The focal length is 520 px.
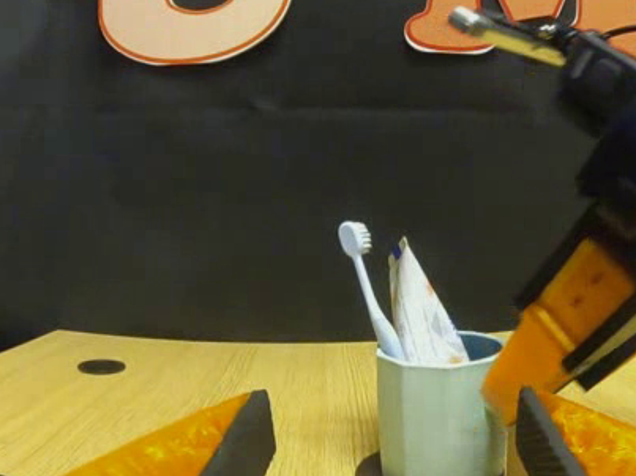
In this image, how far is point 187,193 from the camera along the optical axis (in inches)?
25.75

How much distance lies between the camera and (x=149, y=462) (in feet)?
0.377

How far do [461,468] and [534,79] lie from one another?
55.2 cm

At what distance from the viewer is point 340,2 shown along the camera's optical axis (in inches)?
22.82

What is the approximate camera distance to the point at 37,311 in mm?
708

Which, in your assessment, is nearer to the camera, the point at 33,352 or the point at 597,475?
the point at 597,475

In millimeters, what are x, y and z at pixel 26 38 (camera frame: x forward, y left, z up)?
(601, 446, 309)

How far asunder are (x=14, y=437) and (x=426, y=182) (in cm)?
58.5

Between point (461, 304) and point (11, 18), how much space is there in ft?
2.710

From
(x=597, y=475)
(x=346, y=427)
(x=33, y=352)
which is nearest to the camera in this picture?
(x=597, y=475)

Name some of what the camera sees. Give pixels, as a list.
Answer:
- light blue toothbrush (366, 287)
- pale blue cup (439, 426)

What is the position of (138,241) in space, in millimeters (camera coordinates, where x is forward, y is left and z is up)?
(675, 252, -12)

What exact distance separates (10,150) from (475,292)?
2.367 feet

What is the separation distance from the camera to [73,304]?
70.8 cm

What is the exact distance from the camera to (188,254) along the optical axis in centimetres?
67.6

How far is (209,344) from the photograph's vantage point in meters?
0.698

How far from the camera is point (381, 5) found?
22.76 inches

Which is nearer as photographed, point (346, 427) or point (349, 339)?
point (346, 427)
